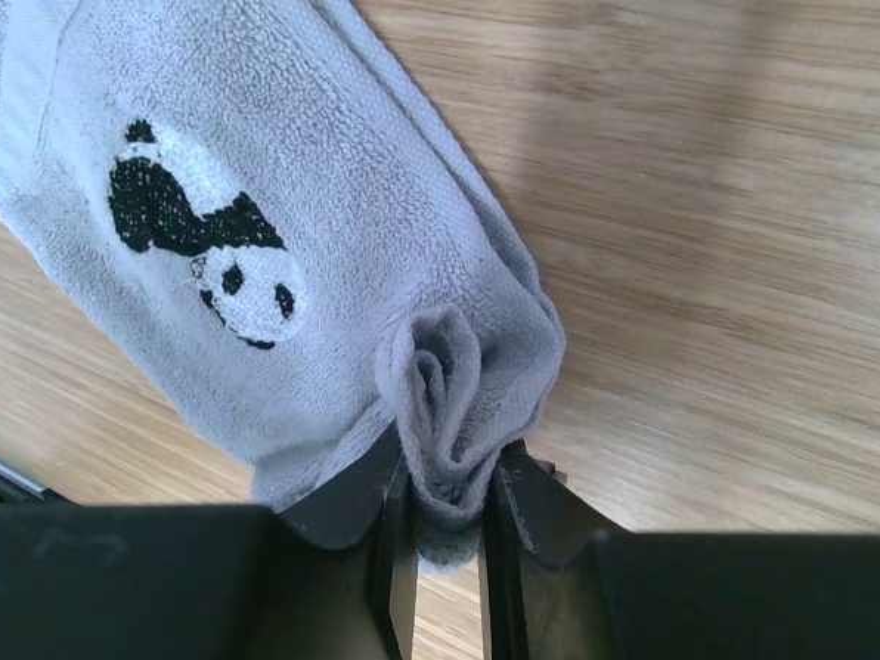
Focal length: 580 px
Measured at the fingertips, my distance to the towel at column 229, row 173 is 82 mm.
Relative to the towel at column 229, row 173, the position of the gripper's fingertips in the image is lower.
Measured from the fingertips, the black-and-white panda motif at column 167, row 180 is 96 mm away.
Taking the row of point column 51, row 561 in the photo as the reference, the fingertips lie above it.
